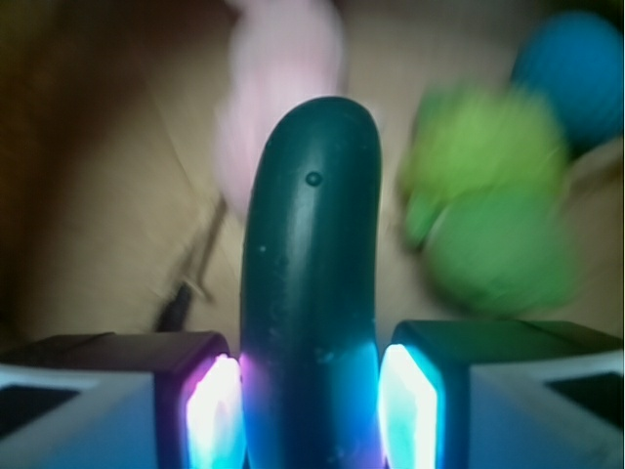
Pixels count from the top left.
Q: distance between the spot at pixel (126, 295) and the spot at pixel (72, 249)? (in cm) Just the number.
3.1
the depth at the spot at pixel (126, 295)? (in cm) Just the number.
12.4
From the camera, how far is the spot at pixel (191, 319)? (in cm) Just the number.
12.2
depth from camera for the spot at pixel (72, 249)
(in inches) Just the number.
5.0
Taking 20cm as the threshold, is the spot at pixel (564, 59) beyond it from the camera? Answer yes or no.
No
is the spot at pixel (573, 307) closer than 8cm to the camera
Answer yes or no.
No
